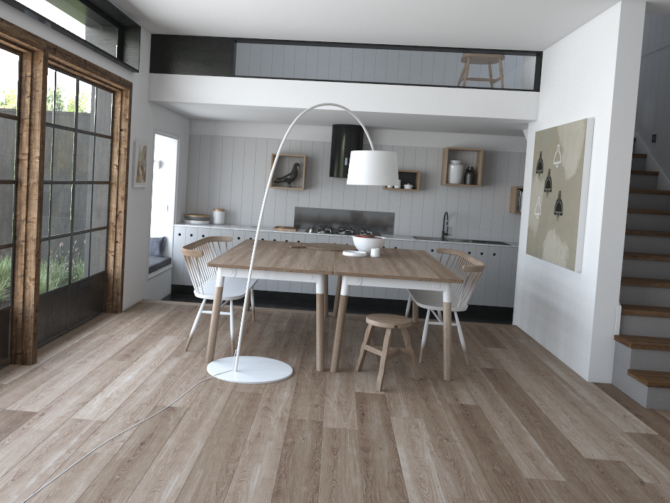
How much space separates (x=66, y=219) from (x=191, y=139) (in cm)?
358

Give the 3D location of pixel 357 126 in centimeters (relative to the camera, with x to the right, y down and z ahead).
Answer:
(29, -160, 799)

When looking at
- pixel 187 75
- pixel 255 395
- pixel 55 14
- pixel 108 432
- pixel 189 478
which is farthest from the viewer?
pixel 187 75

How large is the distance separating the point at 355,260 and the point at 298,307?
8.21 ft

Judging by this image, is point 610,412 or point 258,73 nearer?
point 610,412

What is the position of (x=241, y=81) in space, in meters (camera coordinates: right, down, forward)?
(-0.98, -1.77, 6.45)

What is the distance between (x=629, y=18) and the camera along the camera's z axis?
466cm

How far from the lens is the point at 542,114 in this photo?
6315mm

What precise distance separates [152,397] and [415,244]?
15.4 ft

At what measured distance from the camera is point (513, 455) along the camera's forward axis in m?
3.47

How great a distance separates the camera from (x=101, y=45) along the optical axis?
17.8ft

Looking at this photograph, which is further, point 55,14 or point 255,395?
point 55,14

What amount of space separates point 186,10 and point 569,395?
440 centimetres

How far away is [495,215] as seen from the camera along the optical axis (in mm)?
8481

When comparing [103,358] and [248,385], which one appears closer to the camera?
[248,385]

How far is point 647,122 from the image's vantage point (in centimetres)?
673

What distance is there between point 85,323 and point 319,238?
3.23 metres

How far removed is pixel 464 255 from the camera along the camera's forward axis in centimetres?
596

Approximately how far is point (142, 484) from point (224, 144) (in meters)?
6.14

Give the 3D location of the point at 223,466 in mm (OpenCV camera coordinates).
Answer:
(-536, 1030, 3058)

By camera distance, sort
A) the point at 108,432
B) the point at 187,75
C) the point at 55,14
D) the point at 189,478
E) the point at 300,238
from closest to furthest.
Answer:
1. the point at 189,478
2. the point at 108,432
3. the point at 55,14
4. the point at 187,75
5. the point at 300,238

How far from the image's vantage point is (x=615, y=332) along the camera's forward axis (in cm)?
490

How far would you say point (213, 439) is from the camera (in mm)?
3349
